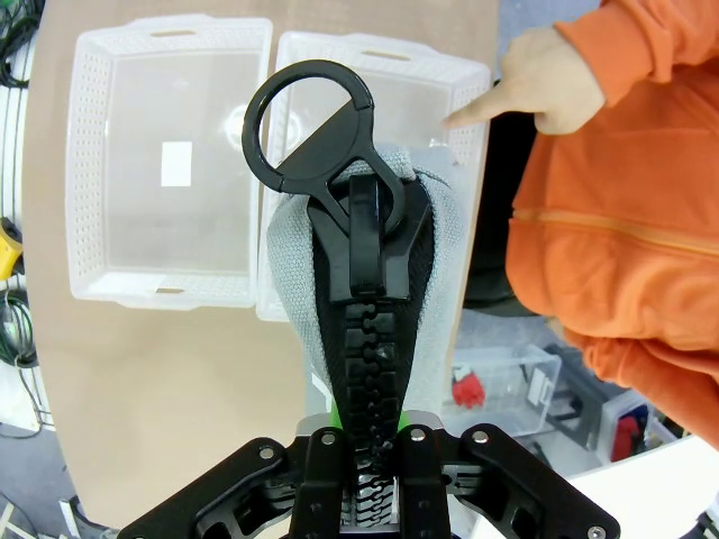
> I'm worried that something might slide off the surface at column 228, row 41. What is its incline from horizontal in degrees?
84
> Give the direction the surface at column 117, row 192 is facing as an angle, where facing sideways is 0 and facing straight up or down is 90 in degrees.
90
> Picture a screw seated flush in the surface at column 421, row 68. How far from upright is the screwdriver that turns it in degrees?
85
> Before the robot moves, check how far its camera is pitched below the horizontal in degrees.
73
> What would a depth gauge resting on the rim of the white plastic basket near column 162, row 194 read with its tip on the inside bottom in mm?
72
